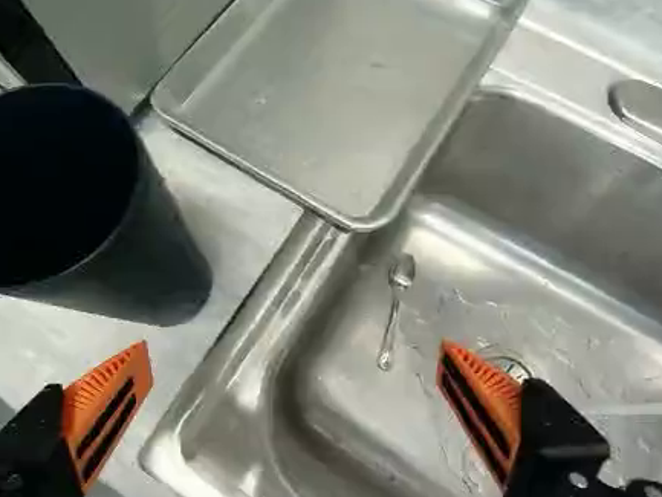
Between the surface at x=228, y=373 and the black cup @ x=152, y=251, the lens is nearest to the black cup @ x=152, y=251.
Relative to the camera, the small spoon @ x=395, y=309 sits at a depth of 51.4 centimetres.
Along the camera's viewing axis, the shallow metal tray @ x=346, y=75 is 36.4 centimetres out.
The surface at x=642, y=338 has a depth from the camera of 50.6 centimetres.
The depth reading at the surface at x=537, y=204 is 46.4 centimetres.
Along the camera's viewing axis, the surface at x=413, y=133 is 34.8 centimetres out.
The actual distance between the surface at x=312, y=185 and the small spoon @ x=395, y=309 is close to 26.1 centimetres.
